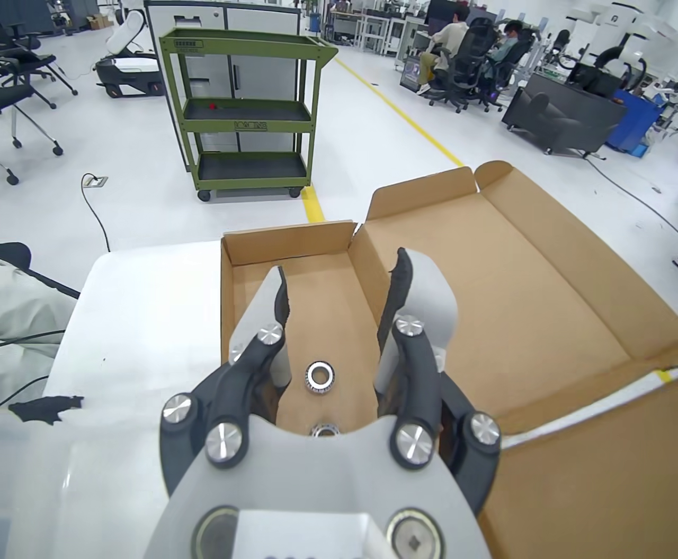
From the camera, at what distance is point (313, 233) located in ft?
1.325

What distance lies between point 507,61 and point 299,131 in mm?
3149

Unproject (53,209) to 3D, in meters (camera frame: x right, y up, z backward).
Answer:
(-1.513, 0.324, -1.288)

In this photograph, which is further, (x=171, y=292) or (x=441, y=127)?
(x=441, y=127)

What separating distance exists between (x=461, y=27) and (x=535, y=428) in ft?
13.341

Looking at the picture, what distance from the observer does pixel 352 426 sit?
277 millimetres

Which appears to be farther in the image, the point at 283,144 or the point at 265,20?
the point at 283,144

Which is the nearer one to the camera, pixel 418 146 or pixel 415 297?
pixel 415 297

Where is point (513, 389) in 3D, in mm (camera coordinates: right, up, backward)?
(181, -120, -239)

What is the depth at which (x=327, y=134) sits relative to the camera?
2.115 meters

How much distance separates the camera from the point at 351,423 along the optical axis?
27.9 cm

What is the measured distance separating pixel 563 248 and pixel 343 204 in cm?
128.7

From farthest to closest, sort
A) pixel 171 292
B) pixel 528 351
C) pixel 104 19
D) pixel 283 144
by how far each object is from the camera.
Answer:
1. pixel 104 19
2. pixel 283 144
3. pixel 171 292
4. pixel 528 351

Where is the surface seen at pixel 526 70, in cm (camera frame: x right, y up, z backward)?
(260.3, 262.9, -306.1)

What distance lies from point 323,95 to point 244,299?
10.172ft

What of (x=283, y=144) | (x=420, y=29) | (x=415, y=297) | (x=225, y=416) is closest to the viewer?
(x=225, y=416)

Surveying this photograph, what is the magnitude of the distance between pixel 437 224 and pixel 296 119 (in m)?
1.114

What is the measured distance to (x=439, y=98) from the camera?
120.76 inches

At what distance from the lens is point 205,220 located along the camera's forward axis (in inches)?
52.42

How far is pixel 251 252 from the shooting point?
40.1 cm

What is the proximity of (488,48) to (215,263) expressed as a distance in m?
3.789

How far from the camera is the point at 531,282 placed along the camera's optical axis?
0.301 metres

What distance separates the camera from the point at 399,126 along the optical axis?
2413 millimetres
